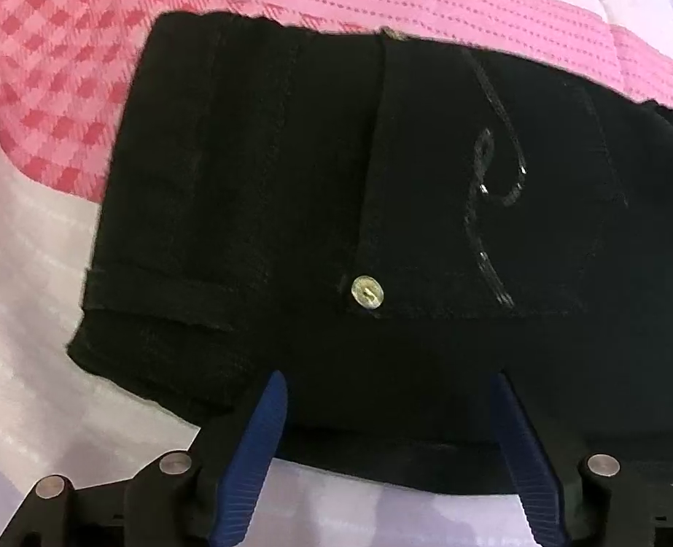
Pixel (69,437) sits 5.3 inches from the camera.
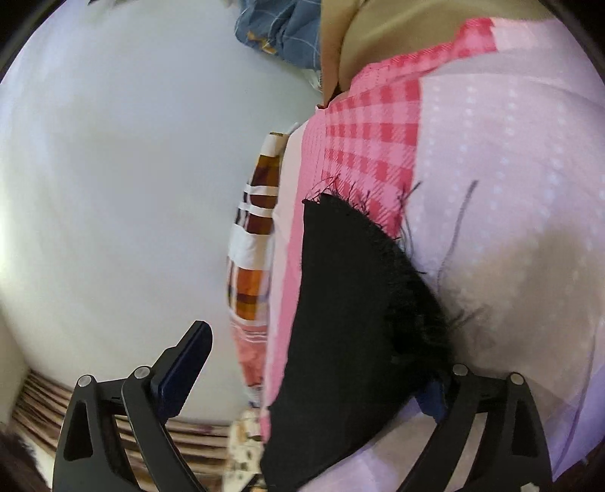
Pixel (215,355) sits 37.5 inches from the camera.
